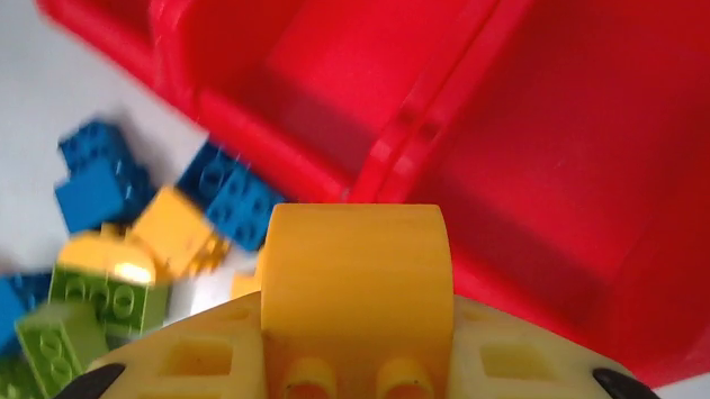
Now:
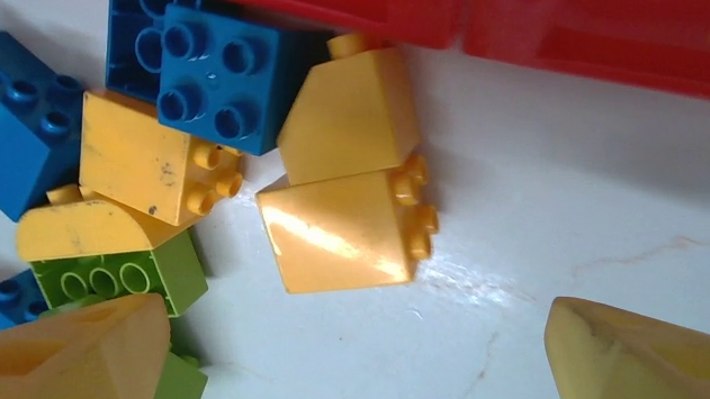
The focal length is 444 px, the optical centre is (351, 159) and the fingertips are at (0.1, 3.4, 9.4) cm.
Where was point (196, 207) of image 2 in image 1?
[194, 269]
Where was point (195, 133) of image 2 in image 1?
[222, 231]
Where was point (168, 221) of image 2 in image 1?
[175, 271]
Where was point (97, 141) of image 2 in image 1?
[157, 211]
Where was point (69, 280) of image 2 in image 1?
[73, 287]
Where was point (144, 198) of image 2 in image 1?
[167, 253]
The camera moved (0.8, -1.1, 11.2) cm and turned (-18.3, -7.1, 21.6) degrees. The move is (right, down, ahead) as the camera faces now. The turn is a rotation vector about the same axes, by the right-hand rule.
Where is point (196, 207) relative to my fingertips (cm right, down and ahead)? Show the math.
In image 1: (194, 269)
Lens distortion: small
With the camera's turn undone = (194, 269) rotated by (18.3, 7.1, -21.6) degrees = (280, 163)
Disparity in x = 280 - 196 = 84 px
Pixels from centre = 280 - 351 = -71 px
Depth = (focal length · move right - pixels from centre · move ahead) / disparity = (444 · 0.8 - (-71) · 11.2) / 84 = (355.2 - (-795.2)) / 84 = 1150.4 / 84 = 13.7 cm
Right of the camera = (x - centre x) · depth / focal length = (196 - 351) · 13.7 / 444 = -4.8 cm
Down from the camera = (y - centre y) · depth / focal length = (207 - 159) · 13.7 / 444 = 1.5 cm
Offset = (right, down, depth) - fingertips = (-4.8, 1.5, 13.7) - (0.1, 3.4, 9.4) = (-4.9, -1.9, 4.3) cm
If I closed now, would that point be between the fingertips? no
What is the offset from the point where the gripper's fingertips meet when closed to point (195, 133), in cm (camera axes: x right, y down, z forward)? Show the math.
In image 1: (222, 231)
Lens distortion: small
With the camera's turn undone = (222, 231) rotated by (18.3, 7.1, -21.6) degrees = (288, 122)
Disparity in x = 288 - 195 = 93 px
Pixels from centre = 288 - 351 = -63 px
Depth = (focal length · move right - pixels from centre · move ahead) / disparity = (444 · 0.8 - (-63) · 11.2) / 93 = (355.2 - (-705.6)) / 93 = 1060.8 / 93 = 11.4 cm
Right of the camera = (x - centre x) · depth / focal length = (195 - 351) · 11.4 / 444 = -4.0 cm
Down from the camera = (y - centre y) · depth / focal length = (133 - 159) · 11.4 / 444 = -0.7 cm
Offset = (right, down, depth) - fingertips = (-4.0, -0.7, 11.4) - (0.1, 3.4, 9.4) = (-4.1, -4.1, 2.0) cm
If I closed now, would that point be between the fingertips? no
